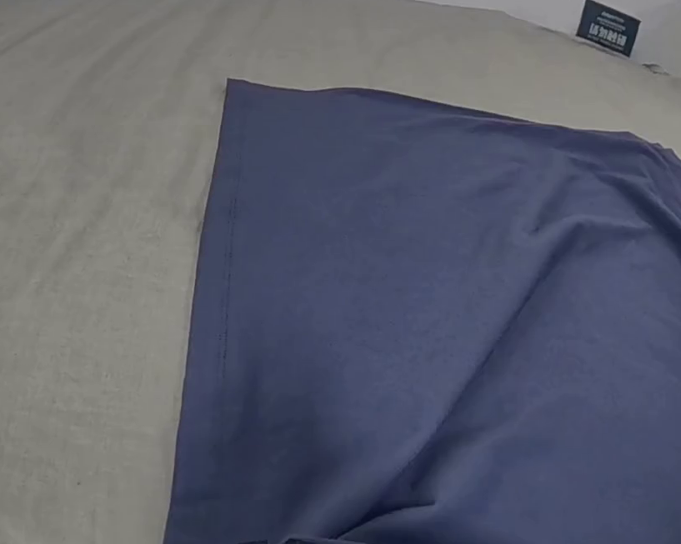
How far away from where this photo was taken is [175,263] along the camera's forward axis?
0.261m

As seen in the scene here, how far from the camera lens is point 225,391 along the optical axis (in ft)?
0.679

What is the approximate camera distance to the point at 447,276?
0.281 metres

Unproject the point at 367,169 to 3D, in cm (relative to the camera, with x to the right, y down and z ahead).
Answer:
(2.1, -7.8, 35.6)

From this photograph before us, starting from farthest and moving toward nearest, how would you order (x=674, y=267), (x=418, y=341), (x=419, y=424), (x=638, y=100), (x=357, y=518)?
(x=638, y=100) → (x=674, y=267) → (x=418, y=341) → (x=419, y=424) → (x=357, y=518)

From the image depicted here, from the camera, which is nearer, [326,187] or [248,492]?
[248,492]

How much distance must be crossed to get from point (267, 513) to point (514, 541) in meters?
0.105

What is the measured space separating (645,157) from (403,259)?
0.367 meters

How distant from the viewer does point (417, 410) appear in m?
0.210

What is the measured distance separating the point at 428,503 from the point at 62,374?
18.0 cm

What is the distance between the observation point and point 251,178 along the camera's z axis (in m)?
0.327

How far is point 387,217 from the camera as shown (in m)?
0.317

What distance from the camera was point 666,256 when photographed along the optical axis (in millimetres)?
341

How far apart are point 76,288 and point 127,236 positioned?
5.0cm

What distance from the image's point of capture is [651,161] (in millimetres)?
451

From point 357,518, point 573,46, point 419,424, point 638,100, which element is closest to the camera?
point 357,518

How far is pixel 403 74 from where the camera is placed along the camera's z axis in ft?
1.714

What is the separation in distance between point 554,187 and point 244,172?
25.5cm

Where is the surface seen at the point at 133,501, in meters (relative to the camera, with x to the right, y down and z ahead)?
(-0.083, 0.092, 0.163)

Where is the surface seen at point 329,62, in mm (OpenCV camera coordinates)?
(-7, -243, 518)

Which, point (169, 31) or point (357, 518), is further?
point (169, 31)

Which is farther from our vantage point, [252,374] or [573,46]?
[573,46]

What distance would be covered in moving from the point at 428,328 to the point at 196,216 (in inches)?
6.28
